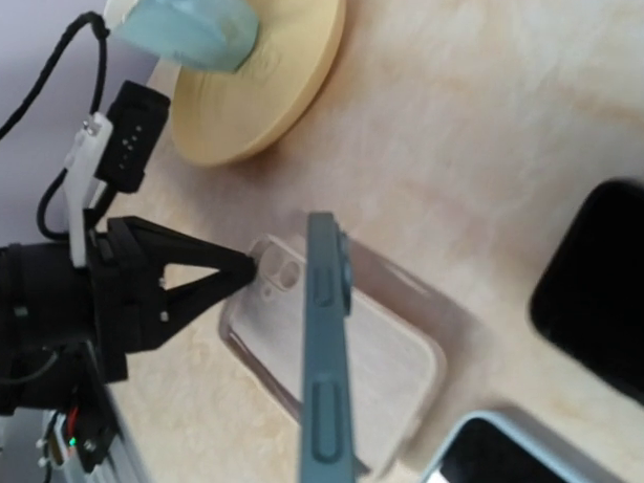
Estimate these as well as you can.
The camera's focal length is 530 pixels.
In this picture, how far from the camera is pixel column 564, row 299, in cm? Reply in plain English.
The camera is separated from pixel column 564, row 299 by 20.9 centimetres.

In this picture, how far from the camera is pixel column 477, row 281, in cm? Reply in plain English.
The camera is separated from pixel column 477, row 281 by 25.0 centimetres.

In this picture, how far from the camera is pixel column 541, row 463, in cm? Reply in plain English.
The camera is separated from pixel column 541, row 463 by 19.6 centimetres.

In this picture, how far from the camera is pixel column 469, row 231, in cm? Reply in plain English.
The camera is separated from pixel column 469, row 231 by 25.9 centimetres.

In this picture, how far from the camera is pixel column 159, row 446, in cm? Reply in plain English.
The camera is separated from pixel column 159, row 446 by 39.6 centimetres.

In this picture, how far from the camera is pixel column 582, row 42, in cm? Reply in plain English.
The camera is separated from pixel column 582, row 42 by 24.0 centimetres.

Quick one: depth of pixel column 598, row 107, in cm? Reply in plain English.
The image puts pixel column 598, row 107 at a depth of 22.7 centimetres.

